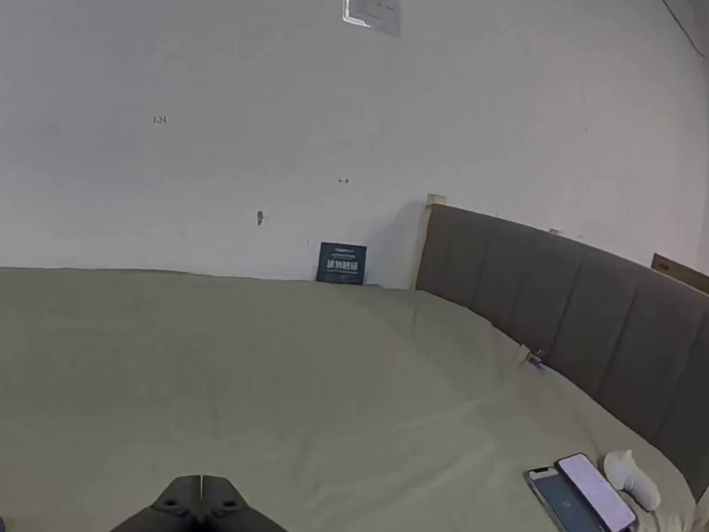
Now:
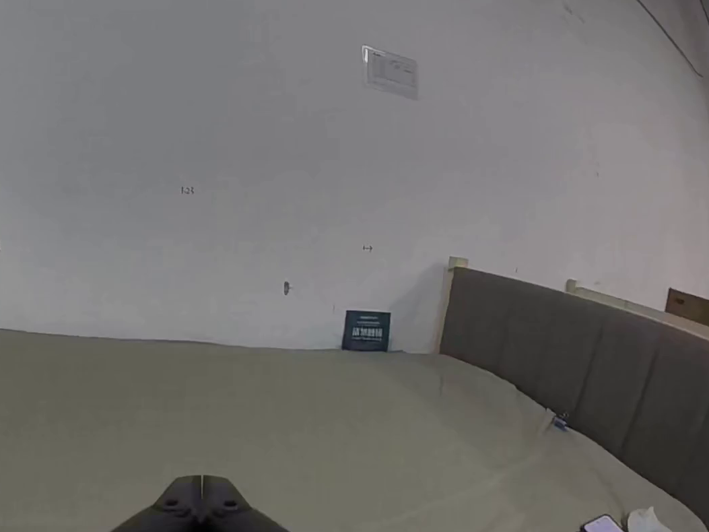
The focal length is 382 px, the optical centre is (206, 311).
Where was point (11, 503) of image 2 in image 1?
out of view
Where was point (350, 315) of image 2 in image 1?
[325, 247]
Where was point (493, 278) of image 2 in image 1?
[471, 216]
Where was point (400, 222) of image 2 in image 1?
[378, 157]
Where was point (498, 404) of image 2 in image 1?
[472, 338]
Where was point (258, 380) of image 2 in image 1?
[228, 305]
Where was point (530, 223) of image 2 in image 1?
[512, 169]
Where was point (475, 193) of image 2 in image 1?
[456, 134]
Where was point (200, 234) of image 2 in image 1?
[172, 164]
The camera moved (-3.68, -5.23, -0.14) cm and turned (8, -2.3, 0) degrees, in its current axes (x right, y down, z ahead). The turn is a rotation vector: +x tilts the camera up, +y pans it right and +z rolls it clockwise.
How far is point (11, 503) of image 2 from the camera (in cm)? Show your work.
Same point in image 1: out of view, so can't triangulate
Estimated depth ≈ 40.9 cm
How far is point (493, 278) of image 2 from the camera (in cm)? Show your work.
Same point in image 1: (471, 216)
Lens distortion: too large to triangulate
Estimated depth ≈ 92.3 cm
